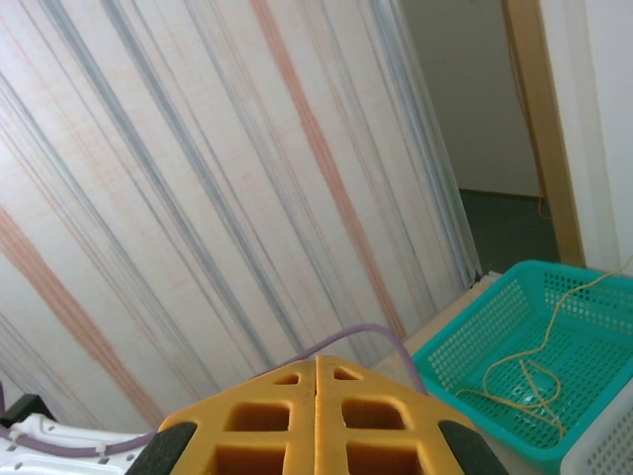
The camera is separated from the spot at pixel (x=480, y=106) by 250.4cm.
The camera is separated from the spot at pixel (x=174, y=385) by 72.5cm.
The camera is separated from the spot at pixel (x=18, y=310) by 59.7cm.
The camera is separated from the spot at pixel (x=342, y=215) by 82.0cm.
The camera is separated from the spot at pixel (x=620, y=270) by 73.9cm.
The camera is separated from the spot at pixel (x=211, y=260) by 71.6cm.
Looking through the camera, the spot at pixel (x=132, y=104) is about 61.4cm away.
